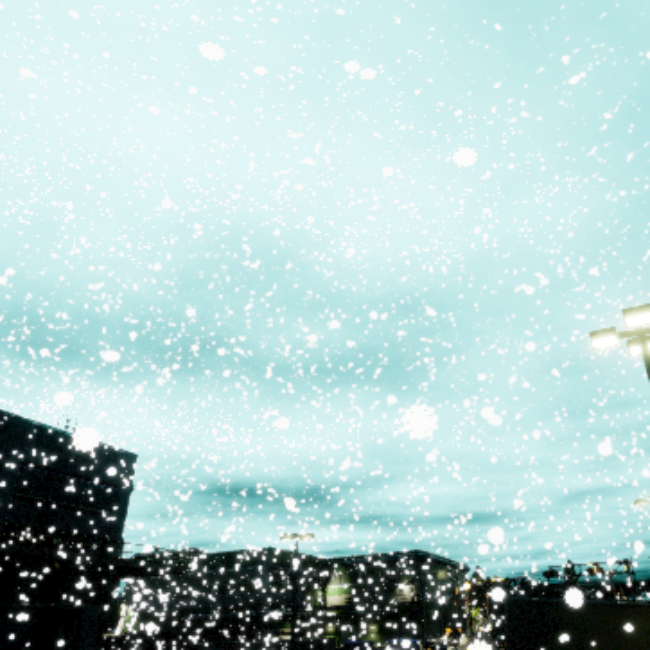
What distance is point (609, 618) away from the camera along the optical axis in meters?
17.8

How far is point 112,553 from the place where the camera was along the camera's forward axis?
38.5 m

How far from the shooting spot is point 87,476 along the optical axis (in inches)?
1513

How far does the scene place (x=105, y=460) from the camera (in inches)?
1567

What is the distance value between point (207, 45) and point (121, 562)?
120ft

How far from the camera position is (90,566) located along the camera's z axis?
37.0m

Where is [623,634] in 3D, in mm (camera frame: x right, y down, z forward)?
(9765, 10059, 17435)

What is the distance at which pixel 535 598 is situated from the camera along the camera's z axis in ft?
63.0

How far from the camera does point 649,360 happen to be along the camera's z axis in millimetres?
13171

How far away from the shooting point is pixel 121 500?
3998cm

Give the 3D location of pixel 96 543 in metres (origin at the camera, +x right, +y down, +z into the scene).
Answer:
(-13.68, 13.52, 37.89)

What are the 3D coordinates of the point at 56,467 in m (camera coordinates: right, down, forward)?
(-15.49, 8.52, 36.78)

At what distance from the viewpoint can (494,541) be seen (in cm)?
515
